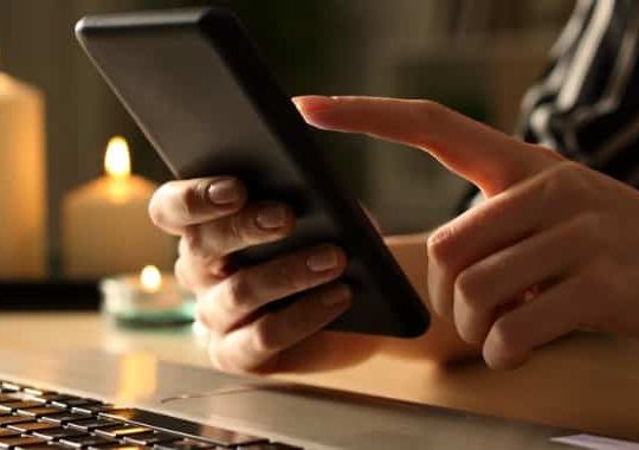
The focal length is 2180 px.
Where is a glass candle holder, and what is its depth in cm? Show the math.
Location: (147, 299)
Opposite edges: (102, 293), (194, 306)
Span in the image = √((194 - 102)² + (306 - 293)²) = 93 px
Actual span ≈ 4.9 cm
Distance from the camera = focal length × actual span / span in the image = 2180 × 4.9 / 93 = 114.9 cm
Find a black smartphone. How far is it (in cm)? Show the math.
Location: (246, 142)
Opposite edges: (121, 14), (424, 329)
Span in the image = √((424 - 121)² + (329 - 14)²) = 437 px
Actual span ≈ 15.9 cm
Distance from the camera = focal length × actual span / span in the image = 2180 × 15.9 / 437 = 79.3 cm
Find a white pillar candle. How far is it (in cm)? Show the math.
Location: (113, 223)
Opposite edges: (108, 275), (118, 137)
Span in the image = √((118 - 108)² + (275 - 137)²) = 138 px
Actual span ≈ 8.1 cm
Distance from the camera = focal length × actual span / span in the image = 2180 × 8.1 / 138 = 128.0 cm
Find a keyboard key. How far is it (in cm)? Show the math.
Location: (122, 431)
Opposite edges: (96, 432), (152, 430)
Span in the image = √((152 - 96)² + (432 - 430)²) = 56 px
Actual span ≈ 1.8 cm
Distance from the camera = focal length × actual span / span in the image = 2180 × 1.8 / 56 = 70.1 cm
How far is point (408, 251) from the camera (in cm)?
101.0
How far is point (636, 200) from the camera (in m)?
0.823
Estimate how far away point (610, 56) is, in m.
1.265
